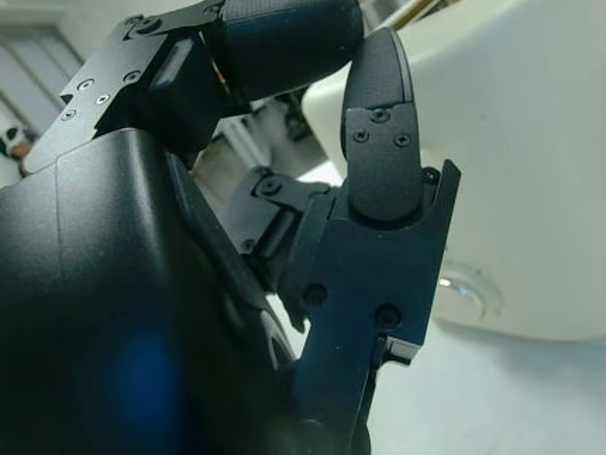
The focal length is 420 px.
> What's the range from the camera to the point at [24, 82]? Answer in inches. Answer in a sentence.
Along the camera's viewing axis, the point at [24, 82] is 101.6 inches out.
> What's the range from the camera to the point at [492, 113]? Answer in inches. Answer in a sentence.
Along the camera's viewing axis, the point at [492, 113] is 5.9 inches out.
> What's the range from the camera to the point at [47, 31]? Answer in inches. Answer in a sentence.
Along the camera's viewing axis, the point at [47, 31] is 116.6 inches out.
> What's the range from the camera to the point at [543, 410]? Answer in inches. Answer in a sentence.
Along the camera's viewing axis, the point at [543, 410] is 7.2 inches out.
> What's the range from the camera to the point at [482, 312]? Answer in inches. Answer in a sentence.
Along the camera's viewing axis, the point at [482, 312] is 7.6 inches out.
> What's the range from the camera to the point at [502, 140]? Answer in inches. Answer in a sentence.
Along the camera's viewing axis, the point at [502, 140] is 6.0 inches out.
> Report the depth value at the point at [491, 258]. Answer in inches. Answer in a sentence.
The z-distance from the camera to the point at [491, 258] is 7.2 inches.
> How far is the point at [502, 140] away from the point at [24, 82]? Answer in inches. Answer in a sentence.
The segment joining the point at [502, 140] and the point at [24, 82] has a length of 123.5 inches.
